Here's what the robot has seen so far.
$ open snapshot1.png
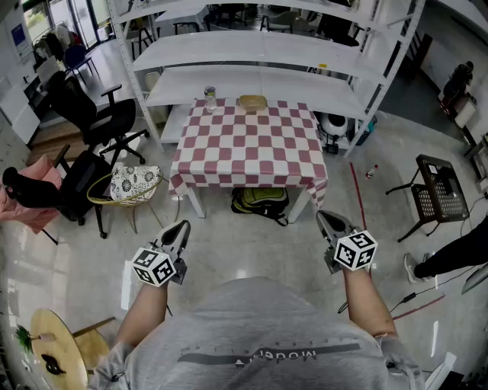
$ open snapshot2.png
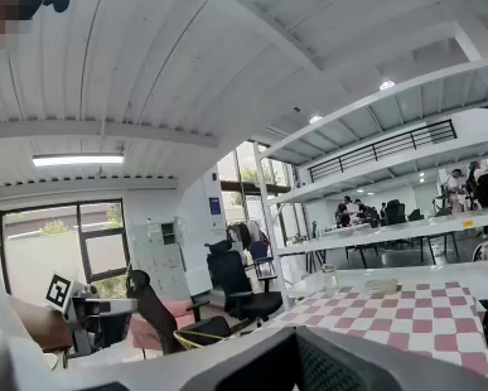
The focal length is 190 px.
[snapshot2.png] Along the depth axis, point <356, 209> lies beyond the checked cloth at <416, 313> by 14 ft.
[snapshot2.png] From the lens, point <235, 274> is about 7 ft away.
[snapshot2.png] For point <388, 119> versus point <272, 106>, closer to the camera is point <388, 119>.
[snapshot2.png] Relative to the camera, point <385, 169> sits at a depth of 3 ft.
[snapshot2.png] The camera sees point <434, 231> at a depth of 2 ft.
